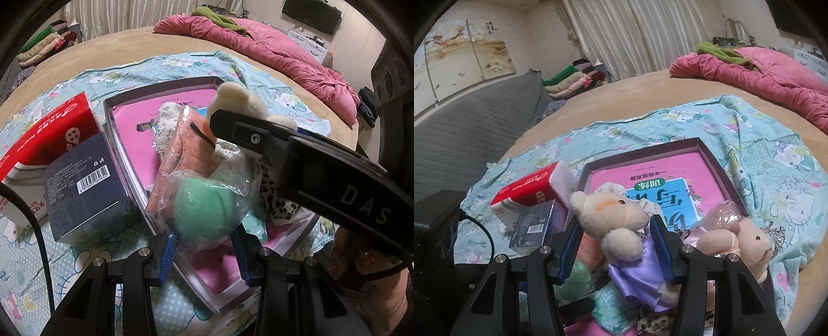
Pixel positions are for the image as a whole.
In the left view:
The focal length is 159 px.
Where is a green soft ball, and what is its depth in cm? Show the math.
Location: (204, 203)
Edge pixels: (173, 208), (231, 217)
Apparent span = √((231 - 173)² + (217 - 208)²) = 59 px
Actual span ≈ 3.5 cm
Distance from the camera = focal length × actual span / apparent span = 159 × 3.5 / 59 = 9.4 cm
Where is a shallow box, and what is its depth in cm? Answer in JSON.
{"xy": [160, 86], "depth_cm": 23.3}
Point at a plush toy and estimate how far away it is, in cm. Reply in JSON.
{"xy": [238, 101], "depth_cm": 8.4}
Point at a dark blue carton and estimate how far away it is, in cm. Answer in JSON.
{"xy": [85, 181], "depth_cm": 9.4}
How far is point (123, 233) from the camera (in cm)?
14.3
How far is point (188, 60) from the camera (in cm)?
38.5
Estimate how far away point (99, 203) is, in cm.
9.0
